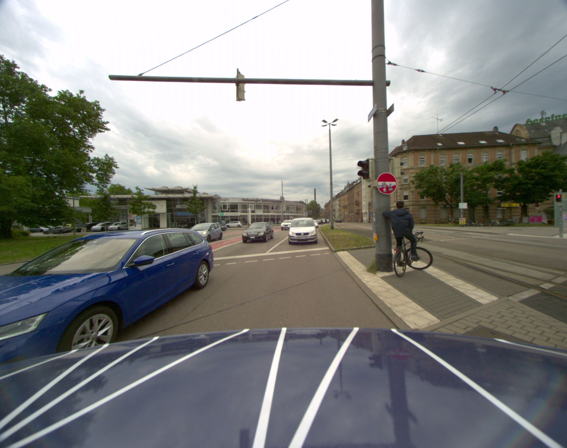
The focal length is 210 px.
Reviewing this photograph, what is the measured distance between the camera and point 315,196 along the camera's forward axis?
78.0 metres

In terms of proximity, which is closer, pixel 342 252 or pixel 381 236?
pixel 342 252

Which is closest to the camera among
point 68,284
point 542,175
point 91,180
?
point 68,284

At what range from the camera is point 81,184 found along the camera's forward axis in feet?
76.6

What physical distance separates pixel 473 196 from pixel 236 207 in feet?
156

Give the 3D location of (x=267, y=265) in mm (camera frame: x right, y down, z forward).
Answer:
(-582, 1530, 7812)

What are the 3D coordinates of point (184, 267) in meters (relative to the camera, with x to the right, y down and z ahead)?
(-2.00, 0.87, 4.31)

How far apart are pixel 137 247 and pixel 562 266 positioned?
11.5 metres

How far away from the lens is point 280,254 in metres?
10.1

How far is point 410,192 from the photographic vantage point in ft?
144

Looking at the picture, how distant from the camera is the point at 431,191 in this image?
114 ft

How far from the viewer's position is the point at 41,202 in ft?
68.9

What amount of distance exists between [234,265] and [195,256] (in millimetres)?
3319

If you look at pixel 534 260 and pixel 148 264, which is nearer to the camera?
pixel 148 264

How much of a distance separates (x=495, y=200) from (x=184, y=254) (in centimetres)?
4783

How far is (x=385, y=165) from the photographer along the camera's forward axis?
53465mm

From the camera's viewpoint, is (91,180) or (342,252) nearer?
(342,252)

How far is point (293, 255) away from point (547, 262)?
8.87m

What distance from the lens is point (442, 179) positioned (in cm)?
3548

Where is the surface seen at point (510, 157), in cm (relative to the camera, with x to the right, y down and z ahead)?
(4458, -1296, 4143)

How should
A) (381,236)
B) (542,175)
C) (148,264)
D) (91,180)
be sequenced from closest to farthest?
1. (148,264)
2. (381,236)
3. (91,180)
4. (542,175)

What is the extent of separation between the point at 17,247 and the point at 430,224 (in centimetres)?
4964

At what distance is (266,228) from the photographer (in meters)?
16.0
